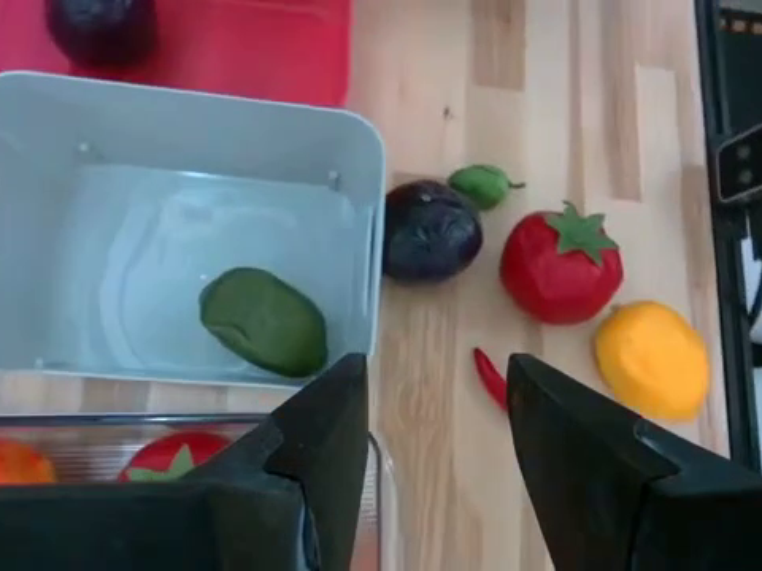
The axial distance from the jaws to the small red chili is eighteen centimetres.
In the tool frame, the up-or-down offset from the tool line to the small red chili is ten centimetres down.
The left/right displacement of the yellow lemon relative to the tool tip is thirteen centimetres to the right.
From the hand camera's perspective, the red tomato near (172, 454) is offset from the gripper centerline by ten centimetres down.
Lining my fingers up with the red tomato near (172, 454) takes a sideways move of eleven centimetres to the left.
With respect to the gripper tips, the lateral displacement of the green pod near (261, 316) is eight centimetres to the left.
